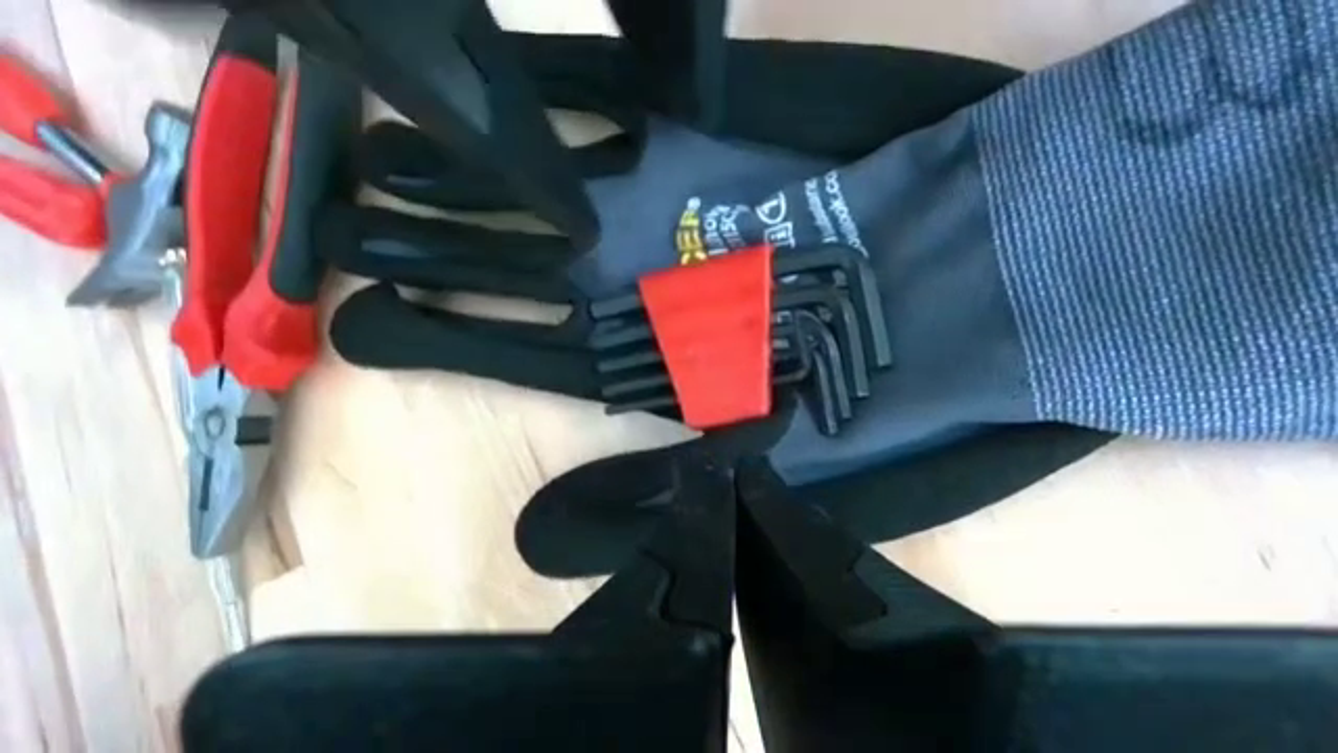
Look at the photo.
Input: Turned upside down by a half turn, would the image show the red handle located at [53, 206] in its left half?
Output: no
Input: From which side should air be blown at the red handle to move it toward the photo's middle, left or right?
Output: left
